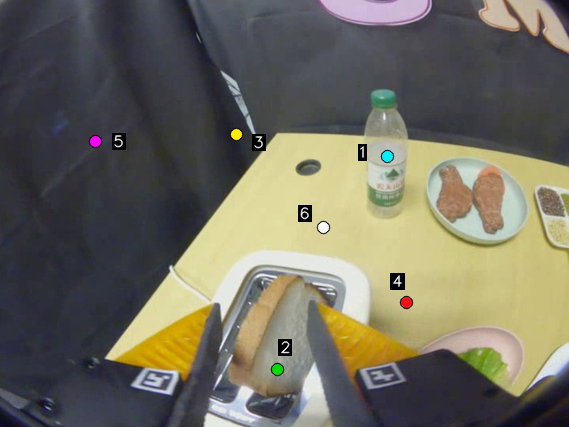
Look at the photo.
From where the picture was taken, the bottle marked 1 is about 31.4 cm away.
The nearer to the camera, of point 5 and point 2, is point 2.
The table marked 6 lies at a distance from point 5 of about 49.7 cm.
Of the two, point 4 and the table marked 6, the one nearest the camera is point 4.
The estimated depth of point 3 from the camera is 71.5 cm.
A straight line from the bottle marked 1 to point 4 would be 22.2 cm long.
